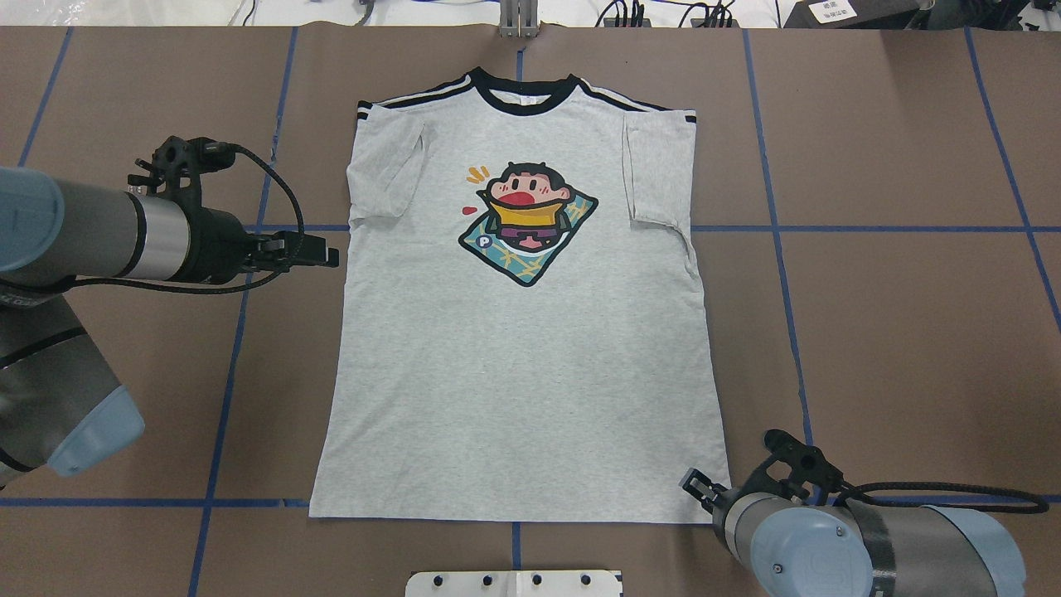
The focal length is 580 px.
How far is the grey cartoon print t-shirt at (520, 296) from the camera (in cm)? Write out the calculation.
Real size ≈ 53.6 cm
Endpoints: (338, 291), (702, 300)
Size in pixels = √((702 - 338)² + (300 - 291)²) = 364 px
Depth = focal length × real size / size in pixels = 580 × 53.6 / 364 = 85.4 cm
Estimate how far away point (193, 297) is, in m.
0.856
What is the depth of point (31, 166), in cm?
92.4
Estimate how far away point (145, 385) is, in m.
0.801
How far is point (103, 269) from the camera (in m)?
0.472
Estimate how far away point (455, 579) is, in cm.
70.9
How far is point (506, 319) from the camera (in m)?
0.846
